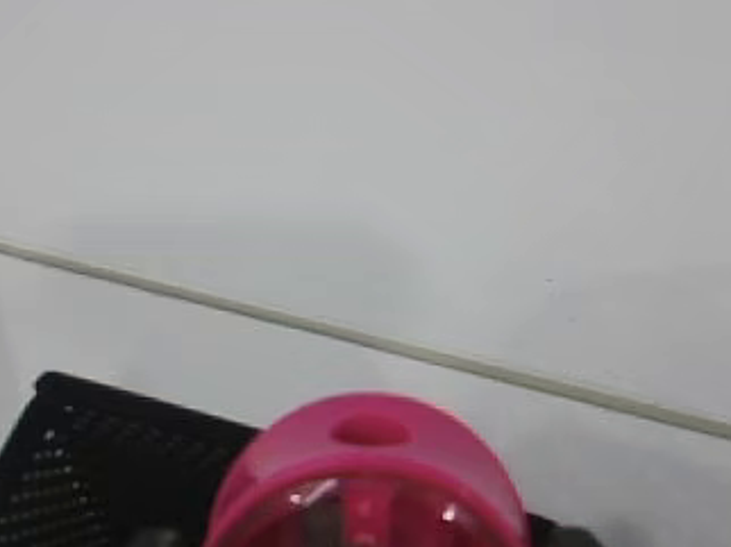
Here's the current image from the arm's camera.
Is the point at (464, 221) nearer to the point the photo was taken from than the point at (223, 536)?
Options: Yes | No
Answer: No
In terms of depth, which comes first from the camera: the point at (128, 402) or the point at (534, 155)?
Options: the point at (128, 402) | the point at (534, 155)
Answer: the point at (128, 402)
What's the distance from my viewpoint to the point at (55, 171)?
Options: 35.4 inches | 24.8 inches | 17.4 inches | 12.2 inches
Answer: 12.2 inches
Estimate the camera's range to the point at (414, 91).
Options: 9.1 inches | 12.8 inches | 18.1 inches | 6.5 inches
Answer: 12.8 inches
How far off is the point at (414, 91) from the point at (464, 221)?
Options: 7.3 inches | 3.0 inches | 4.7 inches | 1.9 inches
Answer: 1.9 inches
